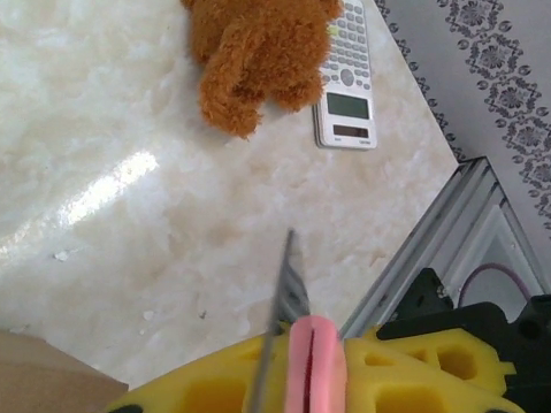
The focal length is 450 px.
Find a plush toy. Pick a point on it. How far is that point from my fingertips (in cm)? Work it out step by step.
Where the fingertips would meet: at (312, 360), depth ~ 9.4 cm
Plush toy: at (261, 9), depth ~ 32.9 cm
Ahead = object depth - fingertip depth = 32.9 - 9.4 = 23.5 cm
Right of the fingertips ~ -3.5 cm
Down from the fingertips ~ -16.9 cm
Distance = sqrt(ahead**2 + right**2 + down**2) = sqrt(23.5**2 + (-3.5)**2 + (-16.9)**2) = 29.2 cm
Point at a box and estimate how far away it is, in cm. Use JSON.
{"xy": [23, 398], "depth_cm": 14.1}
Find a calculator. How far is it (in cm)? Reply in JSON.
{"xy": [345, 109], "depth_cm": 46.8}
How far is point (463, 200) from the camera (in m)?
0.61
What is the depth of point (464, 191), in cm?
61.2
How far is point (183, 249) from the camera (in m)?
0.35
